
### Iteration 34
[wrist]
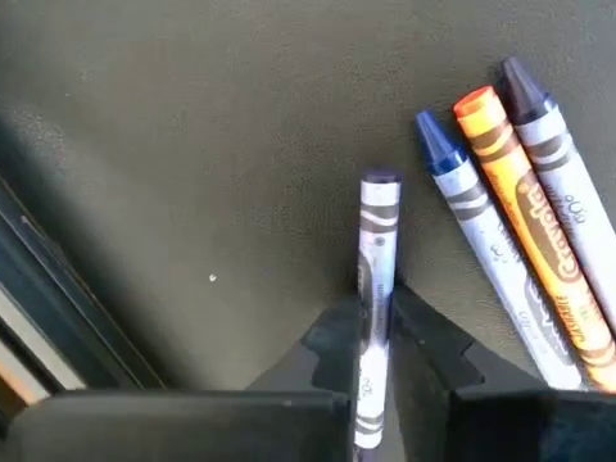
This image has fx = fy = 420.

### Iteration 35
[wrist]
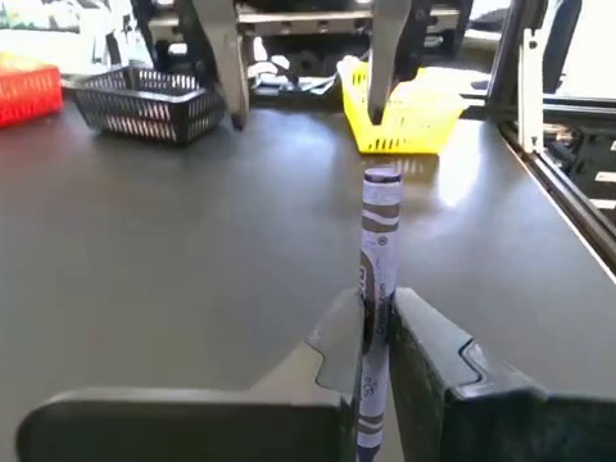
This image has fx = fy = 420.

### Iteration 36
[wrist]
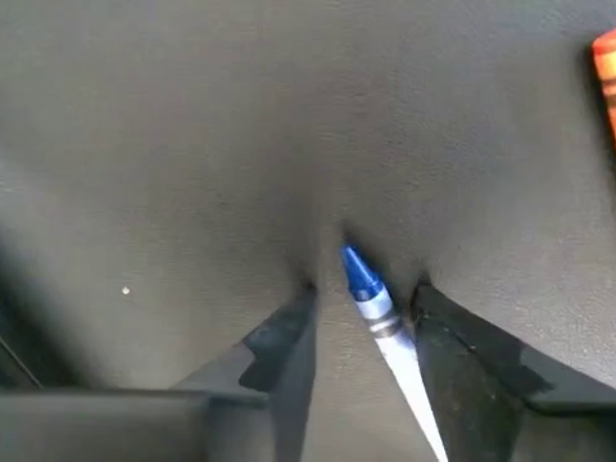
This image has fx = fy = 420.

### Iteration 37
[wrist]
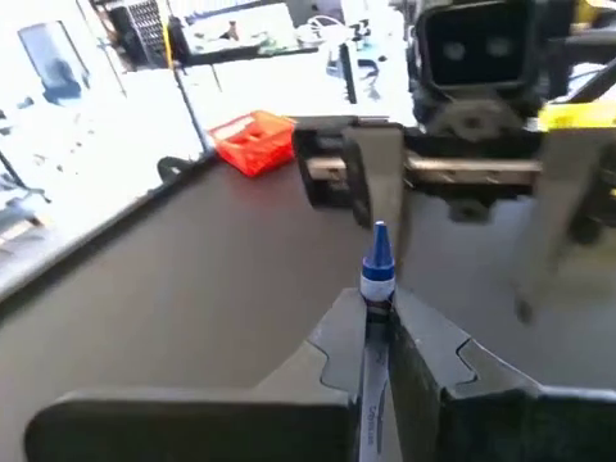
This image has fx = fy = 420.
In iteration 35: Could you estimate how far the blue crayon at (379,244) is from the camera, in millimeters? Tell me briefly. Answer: Estimated at 92 millimeters.
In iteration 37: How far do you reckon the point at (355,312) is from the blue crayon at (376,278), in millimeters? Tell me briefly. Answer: Somewhere around 13 millimeters.
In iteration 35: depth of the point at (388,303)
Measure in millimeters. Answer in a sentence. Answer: The depth is 94 millimeters.
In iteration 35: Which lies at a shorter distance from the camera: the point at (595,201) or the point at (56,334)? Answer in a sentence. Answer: It's the point at (56,334).
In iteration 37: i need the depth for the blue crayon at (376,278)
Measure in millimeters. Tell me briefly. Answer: 97 millimeters, roughly.
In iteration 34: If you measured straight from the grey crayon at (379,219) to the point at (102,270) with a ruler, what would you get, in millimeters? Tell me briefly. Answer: roughly 85 millimeters
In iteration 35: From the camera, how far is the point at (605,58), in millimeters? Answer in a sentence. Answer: Its depth is about 2516 millimeters.
